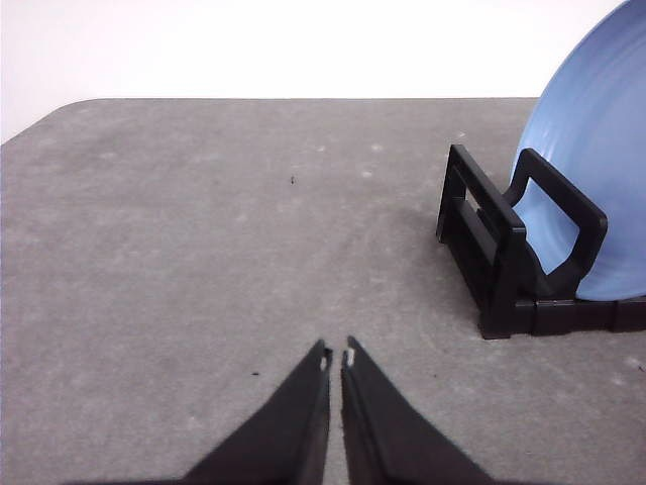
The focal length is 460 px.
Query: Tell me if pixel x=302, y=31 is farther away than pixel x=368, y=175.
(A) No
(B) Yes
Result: B
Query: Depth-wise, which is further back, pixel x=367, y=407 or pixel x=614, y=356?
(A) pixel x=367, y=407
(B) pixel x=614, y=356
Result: B
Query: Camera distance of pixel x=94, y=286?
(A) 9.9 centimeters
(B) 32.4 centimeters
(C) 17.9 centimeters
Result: B
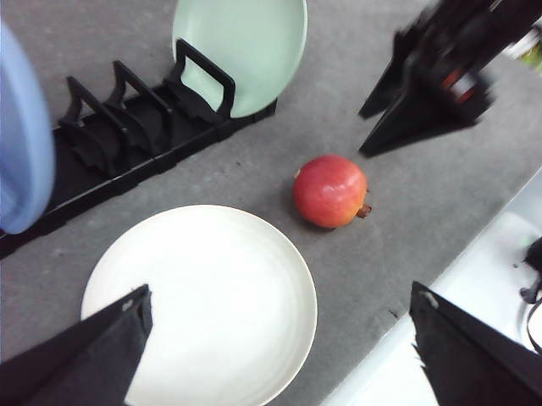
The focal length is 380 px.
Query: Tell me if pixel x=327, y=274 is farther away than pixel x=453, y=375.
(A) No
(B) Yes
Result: B
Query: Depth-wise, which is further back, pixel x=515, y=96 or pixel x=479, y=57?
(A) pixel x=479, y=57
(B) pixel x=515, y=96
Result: B
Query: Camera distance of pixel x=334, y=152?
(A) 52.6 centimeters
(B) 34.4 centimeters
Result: A
